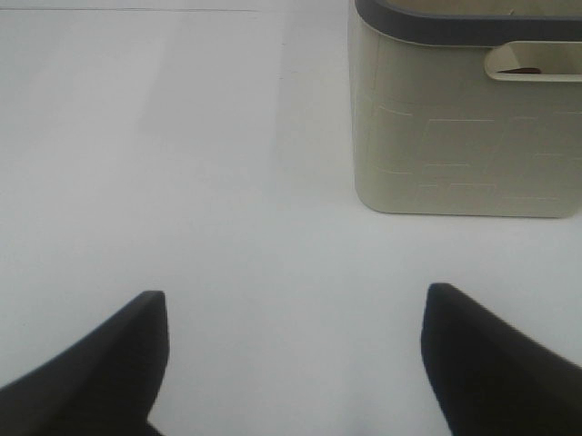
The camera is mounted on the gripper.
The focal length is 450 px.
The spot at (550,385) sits 73 millimeters from the camera.
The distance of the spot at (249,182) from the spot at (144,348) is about 367 millimeters.
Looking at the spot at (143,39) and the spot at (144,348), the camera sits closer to the spot at (144,348).
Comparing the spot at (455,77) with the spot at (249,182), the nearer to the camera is the spot at (455,77).
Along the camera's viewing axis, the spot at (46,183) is 468 millimeters out.
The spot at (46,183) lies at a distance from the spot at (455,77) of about 399 millimeters.
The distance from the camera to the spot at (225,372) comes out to 341 millimeters.
